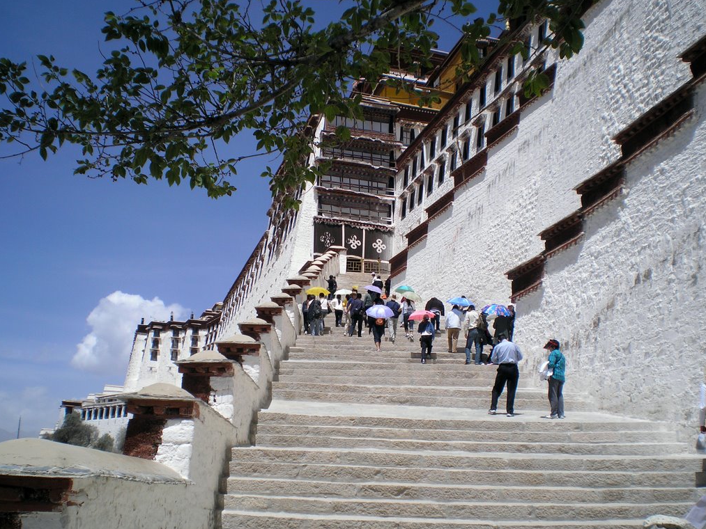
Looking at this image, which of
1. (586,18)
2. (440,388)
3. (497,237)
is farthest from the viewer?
(497,237)

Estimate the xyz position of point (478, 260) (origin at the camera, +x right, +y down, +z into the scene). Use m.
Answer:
(4.04, -0.12, 20.91)

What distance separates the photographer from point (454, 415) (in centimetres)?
885

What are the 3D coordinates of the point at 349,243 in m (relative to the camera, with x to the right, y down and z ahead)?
(-0.20, -1.19, 36.37)

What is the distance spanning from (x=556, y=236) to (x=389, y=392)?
187 inches

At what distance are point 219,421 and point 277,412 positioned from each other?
5.80 ft

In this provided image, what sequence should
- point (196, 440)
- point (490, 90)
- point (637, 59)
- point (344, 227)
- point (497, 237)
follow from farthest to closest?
point (344, 227) > point (490, 90) > point (497, 237) > point (637, 59) > point (196, 440)

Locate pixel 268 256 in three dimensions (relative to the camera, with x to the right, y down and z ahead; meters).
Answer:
(-5.99, -0.57, 46.09)

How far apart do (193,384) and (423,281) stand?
63.0ft

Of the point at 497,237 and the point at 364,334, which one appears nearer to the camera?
the point at 364,334

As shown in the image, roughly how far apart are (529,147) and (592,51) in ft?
13.7

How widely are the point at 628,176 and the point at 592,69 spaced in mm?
5951

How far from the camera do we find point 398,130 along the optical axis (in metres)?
37.9

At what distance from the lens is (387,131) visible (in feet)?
124

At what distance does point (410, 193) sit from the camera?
34.8 meters

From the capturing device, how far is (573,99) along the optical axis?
16139 millimetres

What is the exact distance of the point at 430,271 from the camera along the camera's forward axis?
83.2 feet

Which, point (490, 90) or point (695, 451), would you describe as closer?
point (695, 451)

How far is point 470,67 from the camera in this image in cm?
621

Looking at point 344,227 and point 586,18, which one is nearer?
point 586,18

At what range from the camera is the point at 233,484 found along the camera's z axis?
6607mm

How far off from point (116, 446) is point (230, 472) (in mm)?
34602

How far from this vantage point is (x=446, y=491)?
257 inches
